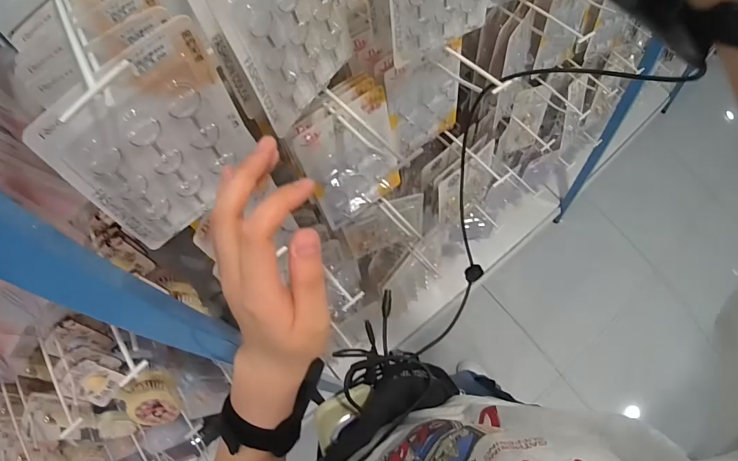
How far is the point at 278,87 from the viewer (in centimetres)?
37.3

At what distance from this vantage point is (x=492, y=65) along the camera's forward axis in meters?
0.58

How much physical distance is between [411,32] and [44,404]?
0.64 meters

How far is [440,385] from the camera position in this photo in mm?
496

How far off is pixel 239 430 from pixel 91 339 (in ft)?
1.15

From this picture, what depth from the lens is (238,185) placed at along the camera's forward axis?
213 millimetres

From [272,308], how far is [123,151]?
180 millimetres

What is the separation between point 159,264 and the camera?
54.6 cm

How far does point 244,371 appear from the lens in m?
0.27

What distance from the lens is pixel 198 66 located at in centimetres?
27.3

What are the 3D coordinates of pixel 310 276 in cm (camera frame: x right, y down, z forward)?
(-3.1, 2.4, 22.2)

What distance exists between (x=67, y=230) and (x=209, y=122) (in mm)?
230

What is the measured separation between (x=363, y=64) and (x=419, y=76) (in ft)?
0.26

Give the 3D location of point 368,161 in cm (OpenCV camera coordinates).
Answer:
(-0.1, -9.8, 59.2)

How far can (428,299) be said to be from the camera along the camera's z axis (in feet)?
4.16

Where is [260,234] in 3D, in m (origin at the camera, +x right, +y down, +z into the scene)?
(-0.053, 0.001, 0.205)

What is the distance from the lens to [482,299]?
1.40 metres
